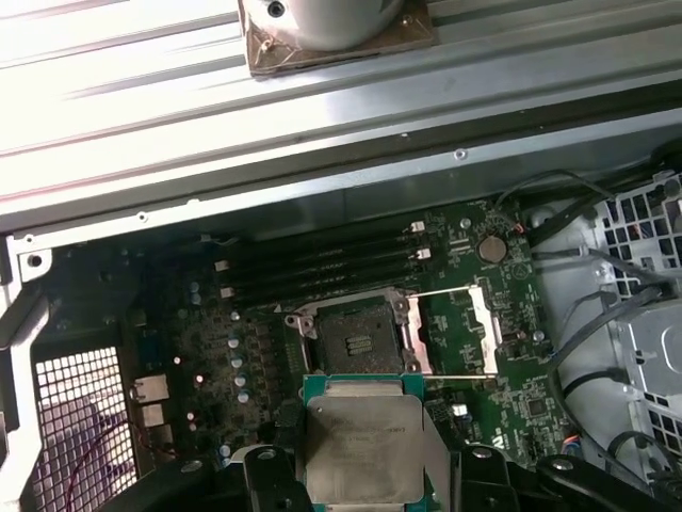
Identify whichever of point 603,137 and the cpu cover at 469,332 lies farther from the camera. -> The cpu cover at 469,332.
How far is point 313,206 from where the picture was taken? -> About 25.2 cm.
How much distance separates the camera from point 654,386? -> About 23.4 cm.
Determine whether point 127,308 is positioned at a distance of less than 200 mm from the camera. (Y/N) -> N.
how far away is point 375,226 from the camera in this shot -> About 32.5 cm.
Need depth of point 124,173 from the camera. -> About 36.0 cm.
